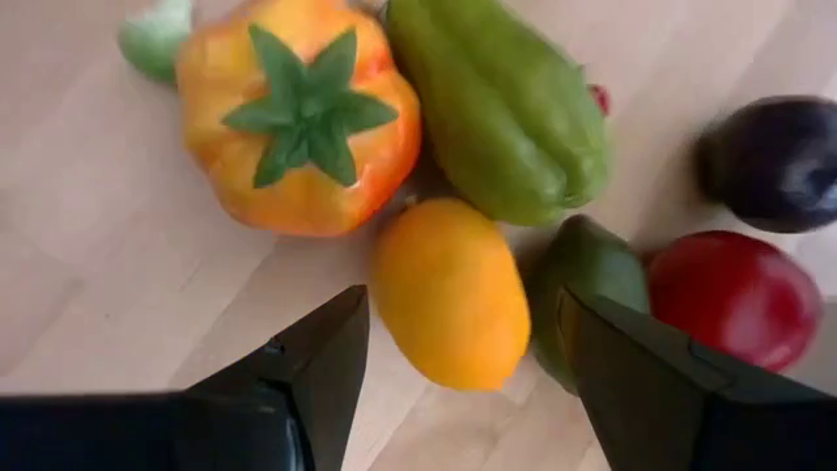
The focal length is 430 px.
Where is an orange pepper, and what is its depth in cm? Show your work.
Location: (304, 204)
Opposite edges: (202, 166), (394, 67)
Apparent span = √((394 - 202)² + (166 - 67)²) = 216 px
Actual span ≈ 6.7 cm
Distance = focal length × actual span / apparent span = 430 × 6.7 / 216 = 13.3 cm
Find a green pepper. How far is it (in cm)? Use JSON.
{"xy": [513, 115], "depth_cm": 13.4}
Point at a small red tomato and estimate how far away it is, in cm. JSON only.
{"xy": [734, 293], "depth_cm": 17.9}
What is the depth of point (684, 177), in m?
0.23
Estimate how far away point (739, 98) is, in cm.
24.2
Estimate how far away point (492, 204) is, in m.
0.16
